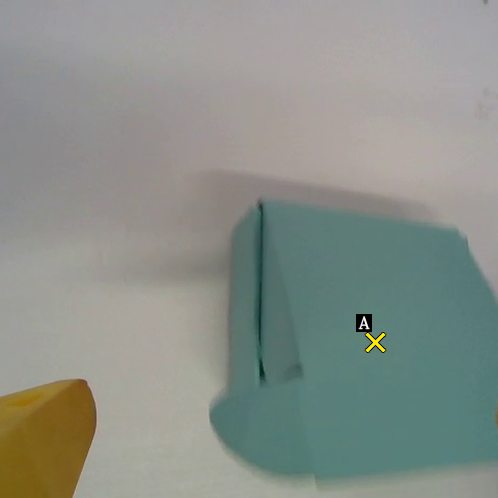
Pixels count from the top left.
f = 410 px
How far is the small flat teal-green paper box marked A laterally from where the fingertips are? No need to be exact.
37mm right
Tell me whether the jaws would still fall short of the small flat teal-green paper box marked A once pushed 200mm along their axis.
no
